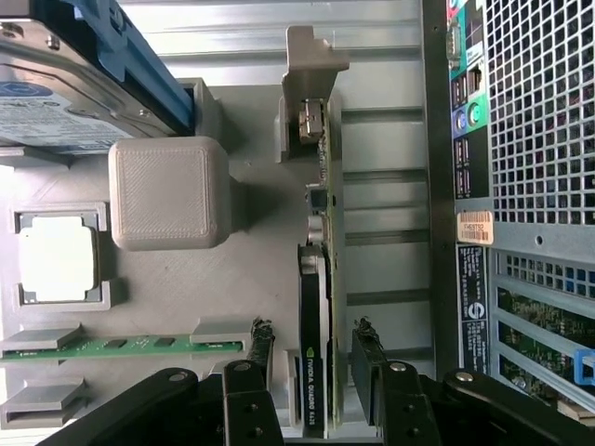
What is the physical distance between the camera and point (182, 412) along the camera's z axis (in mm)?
92

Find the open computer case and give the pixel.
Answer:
[539, 140]

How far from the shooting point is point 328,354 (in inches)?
6.32

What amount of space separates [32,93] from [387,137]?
0.19 metres

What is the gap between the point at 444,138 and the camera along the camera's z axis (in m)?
0.22

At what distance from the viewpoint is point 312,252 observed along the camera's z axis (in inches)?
6.54

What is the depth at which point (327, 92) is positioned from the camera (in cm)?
13.9

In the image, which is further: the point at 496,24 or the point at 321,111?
the point at 496,24

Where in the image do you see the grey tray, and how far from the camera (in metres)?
[260, 121], 0.231 metres

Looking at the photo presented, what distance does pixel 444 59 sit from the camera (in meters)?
0.22

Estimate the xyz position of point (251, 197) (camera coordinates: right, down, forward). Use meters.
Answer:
(-0.029, -0.019, 0.232)

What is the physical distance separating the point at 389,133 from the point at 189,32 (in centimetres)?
14.4

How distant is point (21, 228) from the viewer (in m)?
0.21

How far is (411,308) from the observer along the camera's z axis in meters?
0.24

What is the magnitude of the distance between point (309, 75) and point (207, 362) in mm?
186

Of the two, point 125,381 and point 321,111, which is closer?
point 321,111

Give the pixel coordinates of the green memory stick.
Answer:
(121,346)

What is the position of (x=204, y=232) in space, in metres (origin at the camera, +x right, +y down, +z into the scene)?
(-0.023, 0.001, 0.093)

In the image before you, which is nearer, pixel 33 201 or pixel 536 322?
pixel 536 322

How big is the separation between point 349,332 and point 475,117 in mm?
150
